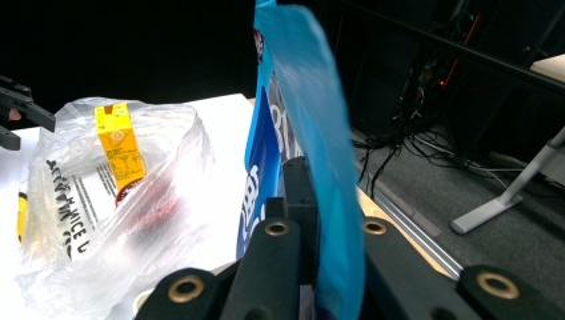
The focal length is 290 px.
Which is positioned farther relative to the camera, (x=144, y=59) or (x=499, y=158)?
(x=499, y=158)

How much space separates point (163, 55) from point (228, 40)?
0.30 metres

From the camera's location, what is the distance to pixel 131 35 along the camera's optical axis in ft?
3.83

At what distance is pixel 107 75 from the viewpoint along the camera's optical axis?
1212 mm

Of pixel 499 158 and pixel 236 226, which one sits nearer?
pixel 236 226

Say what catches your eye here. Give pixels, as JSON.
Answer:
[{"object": "pouch", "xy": [300, 100]}]

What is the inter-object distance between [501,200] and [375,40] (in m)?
1.01

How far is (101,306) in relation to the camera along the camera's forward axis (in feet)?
0.79

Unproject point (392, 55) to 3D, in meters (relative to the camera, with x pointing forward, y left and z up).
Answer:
(1.448, -0.554, 0.526)

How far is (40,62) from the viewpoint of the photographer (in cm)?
108.1

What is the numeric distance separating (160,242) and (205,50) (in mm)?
1236

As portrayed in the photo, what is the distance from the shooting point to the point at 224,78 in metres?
1.46

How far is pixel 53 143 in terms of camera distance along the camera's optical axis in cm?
41.7

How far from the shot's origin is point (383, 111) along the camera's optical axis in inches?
63.65

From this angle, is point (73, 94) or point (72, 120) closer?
point (72, 120)

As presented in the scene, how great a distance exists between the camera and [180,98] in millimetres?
1422

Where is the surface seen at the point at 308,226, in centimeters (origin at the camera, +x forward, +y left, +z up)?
(7.8, -0.7, -1.8)

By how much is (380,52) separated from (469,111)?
0.56 m
